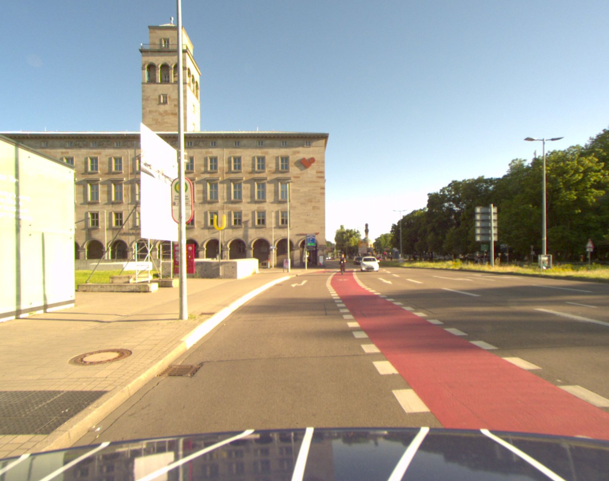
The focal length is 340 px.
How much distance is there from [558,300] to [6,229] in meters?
15.0

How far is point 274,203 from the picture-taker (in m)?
51.9

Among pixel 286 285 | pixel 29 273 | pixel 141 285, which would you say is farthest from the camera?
pixel 286 285

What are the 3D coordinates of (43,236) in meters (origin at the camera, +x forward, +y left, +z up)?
(9.13, 6.86, 0.07)

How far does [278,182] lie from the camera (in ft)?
171

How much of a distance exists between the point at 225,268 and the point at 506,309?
18183mm

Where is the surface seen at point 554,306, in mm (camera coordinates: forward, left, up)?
(9163, -6915, -1812)

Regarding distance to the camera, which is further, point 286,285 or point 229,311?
point 286,285

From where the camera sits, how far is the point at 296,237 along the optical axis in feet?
170

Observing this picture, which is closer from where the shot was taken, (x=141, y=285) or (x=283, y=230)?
(x=141, y=285)

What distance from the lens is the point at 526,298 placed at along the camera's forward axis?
1069 centimetres

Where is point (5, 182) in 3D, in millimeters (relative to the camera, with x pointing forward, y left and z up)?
(8020, 6845, 1320)

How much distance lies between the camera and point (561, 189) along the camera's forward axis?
52081 millimetres

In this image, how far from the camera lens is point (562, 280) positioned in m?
15.9

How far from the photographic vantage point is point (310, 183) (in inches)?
2029

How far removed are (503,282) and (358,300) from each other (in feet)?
28.8

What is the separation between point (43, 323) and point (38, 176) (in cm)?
380

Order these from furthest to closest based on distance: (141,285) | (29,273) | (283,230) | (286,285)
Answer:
(283,230) > (286,285) > (141,285) > (29,273)

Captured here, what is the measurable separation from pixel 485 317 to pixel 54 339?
9.33 metres

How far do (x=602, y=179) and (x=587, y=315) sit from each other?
2379 inches

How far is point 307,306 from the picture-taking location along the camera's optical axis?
10.4m

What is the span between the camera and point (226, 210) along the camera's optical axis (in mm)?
51829

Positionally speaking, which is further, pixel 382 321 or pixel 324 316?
pixel 324 316
